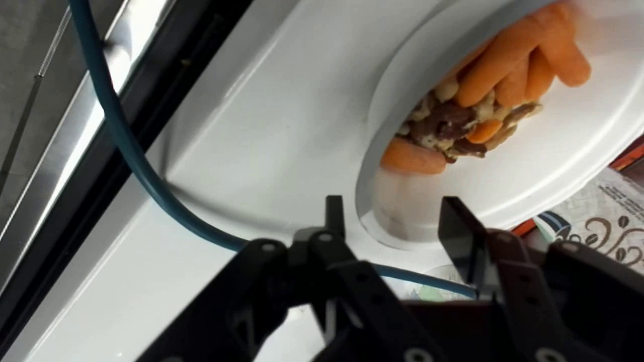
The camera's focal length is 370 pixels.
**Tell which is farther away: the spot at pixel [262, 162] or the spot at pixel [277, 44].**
the spot at pixel [262, 162]

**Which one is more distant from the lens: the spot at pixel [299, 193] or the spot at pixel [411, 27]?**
the spot at pixel [299, 193]

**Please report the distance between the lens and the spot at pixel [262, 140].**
about 0.177 m

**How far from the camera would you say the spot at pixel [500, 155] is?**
about 0.249 m

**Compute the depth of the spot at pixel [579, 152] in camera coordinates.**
about 0.230 m

